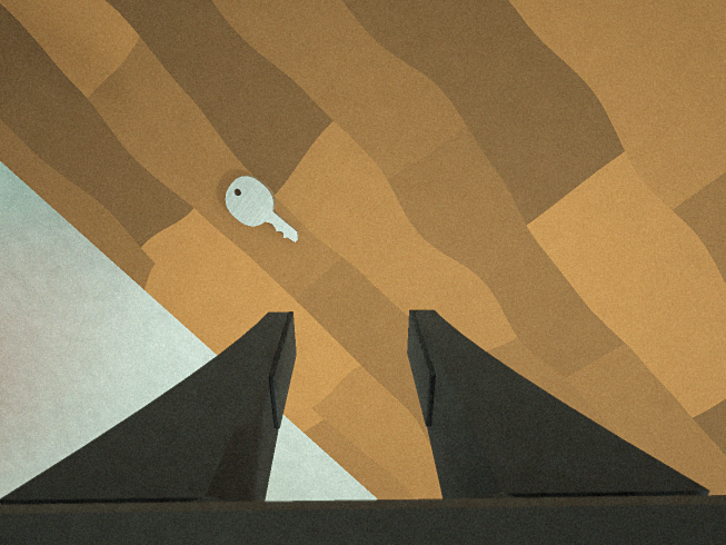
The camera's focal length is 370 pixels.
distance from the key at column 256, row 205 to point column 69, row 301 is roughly one hundred thirty-three centimetres
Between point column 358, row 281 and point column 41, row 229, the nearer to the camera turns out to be point column 358, row 281.
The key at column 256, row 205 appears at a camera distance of twenty centimetres.
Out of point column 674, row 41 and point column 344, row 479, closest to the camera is point column 674, row 41.
